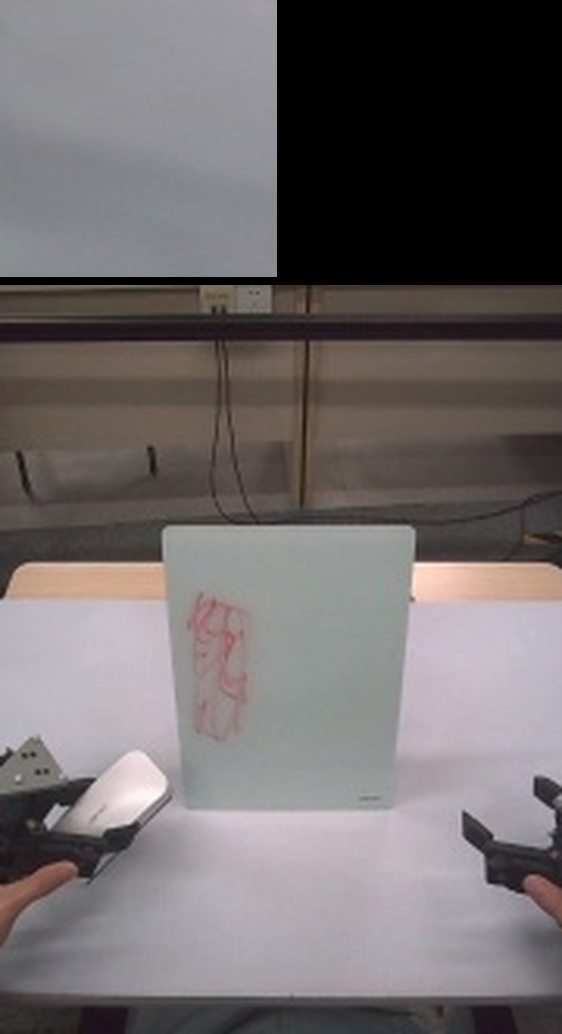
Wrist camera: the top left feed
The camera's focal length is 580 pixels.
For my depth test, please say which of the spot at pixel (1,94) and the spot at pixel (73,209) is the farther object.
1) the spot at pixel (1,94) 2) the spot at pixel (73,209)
1
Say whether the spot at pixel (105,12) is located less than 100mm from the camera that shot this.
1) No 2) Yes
1
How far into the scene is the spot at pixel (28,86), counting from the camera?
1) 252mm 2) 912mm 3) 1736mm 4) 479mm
1
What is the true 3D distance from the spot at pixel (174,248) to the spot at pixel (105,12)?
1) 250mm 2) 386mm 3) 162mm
3
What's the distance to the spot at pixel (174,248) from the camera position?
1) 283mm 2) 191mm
2
